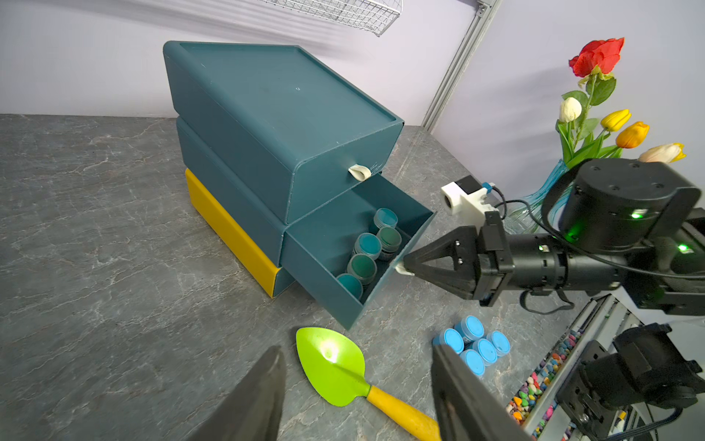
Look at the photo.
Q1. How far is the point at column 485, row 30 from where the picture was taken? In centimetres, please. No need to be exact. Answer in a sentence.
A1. The camera is separated from the point at column 485, row 30 by 76 centimetres.

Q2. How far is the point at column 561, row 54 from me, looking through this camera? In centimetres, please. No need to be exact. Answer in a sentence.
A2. The z-distance from the camera to the point at column 561, row 54 is 63 centimetres.

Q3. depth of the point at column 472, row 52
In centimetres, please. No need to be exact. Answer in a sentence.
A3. The camera sees the point at column 472, row 52 at a depth of 80 centimetres.

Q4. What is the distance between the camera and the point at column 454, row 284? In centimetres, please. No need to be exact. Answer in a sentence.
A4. Relative to the camera, the point at column 454, row 284 sits at a depth of 26 centimetres.

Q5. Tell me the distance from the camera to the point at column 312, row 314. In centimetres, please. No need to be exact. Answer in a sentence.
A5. The range from the camera to the point at column 312, row 314 is 36 centimetres.

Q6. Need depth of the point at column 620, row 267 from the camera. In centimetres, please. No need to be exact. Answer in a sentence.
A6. Measured from the camera, the point at column 620, row 267 is 22 centimetres away.

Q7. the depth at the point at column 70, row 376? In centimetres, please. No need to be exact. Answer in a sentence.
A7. The range from the camera to the point at column 70, row 376 is 24 centimetres.

